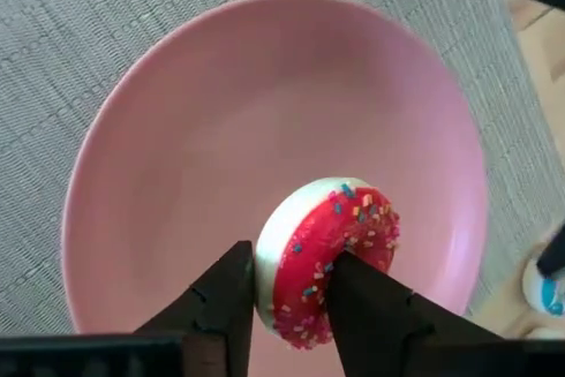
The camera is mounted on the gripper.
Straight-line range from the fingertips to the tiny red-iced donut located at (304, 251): 1 inch.
